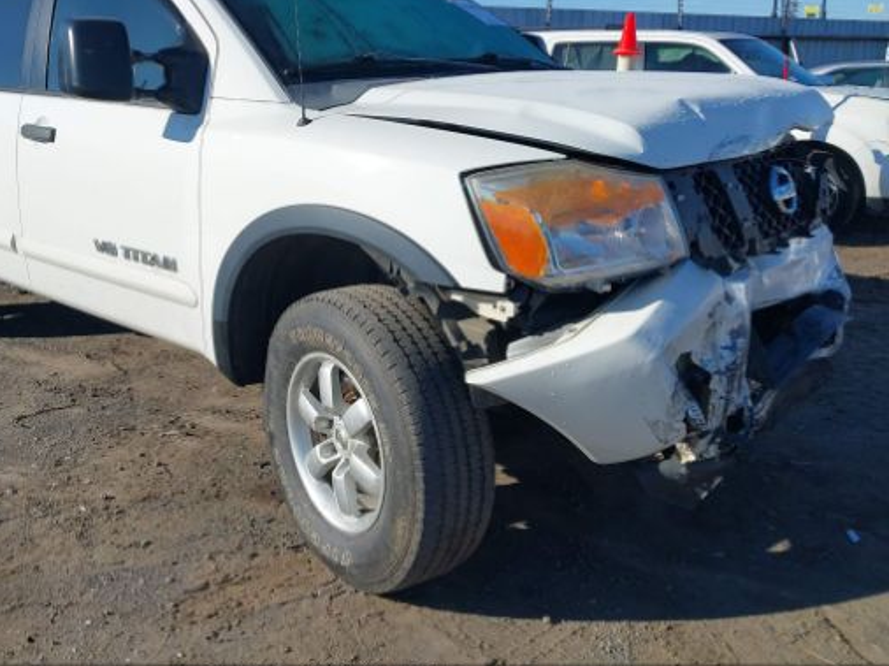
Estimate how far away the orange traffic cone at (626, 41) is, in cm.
457.0
